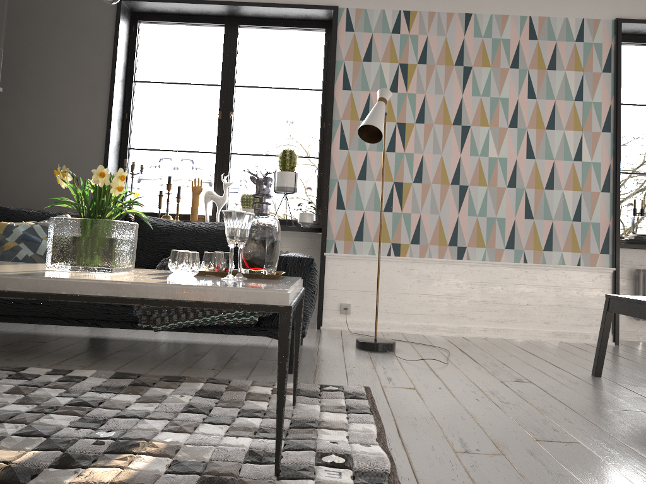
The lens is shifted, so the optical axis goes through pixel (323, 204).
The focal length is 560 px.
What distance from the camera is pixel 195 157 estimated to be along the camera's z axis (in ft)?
118

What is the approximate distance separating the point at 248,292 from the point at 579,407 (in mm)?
1707

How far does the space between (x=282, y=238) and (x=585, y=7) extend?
3.16 m

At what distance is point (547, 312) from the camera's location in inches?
173

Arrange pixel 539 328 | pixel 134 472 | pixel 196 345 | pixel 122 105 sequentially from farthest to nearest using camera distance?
1. pixel 122 105
2. pixel 539 328
3. pixel 196 345
4. pixel 134 472

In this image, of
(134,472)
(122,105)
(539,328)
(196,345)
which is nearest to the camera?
(134,472)

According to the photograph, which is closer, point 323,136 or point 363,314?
point 363,314

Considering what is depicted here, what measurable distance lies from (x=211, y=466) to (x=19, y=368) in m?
1.43

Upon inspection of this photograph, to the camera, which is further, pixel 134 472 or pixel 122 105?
pixel 122 105

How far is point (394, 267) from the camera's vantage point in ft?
14.5

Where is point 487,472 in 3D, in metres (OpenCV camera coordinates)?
(0.48, 0.78, 1.62)

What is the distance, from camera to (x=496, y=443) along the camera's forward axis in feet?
6.19

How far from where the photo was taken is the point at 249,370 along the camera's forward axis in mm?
2795

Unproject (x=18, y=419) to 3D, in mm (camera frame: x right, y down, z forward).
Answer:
(-992, 703, 1819)

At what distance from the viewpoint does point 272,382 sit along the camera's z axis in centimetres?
250

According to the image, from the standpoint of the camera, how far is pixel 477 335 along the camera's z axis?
4.36 m

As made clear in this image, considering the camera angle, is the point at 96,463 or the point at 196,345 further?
the point at 196,345

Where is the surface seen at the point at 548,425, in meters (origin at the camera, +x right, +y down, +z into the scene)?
(0.86, 0.84, 2.12)

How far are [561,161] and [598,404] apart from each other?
8.03 feet

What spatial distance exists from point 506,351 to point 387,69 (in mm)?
2363

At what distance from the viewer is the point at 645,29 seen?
4.65 metres

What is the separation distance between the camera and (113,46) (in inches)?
181

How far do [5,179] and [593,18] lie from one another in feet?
16.3
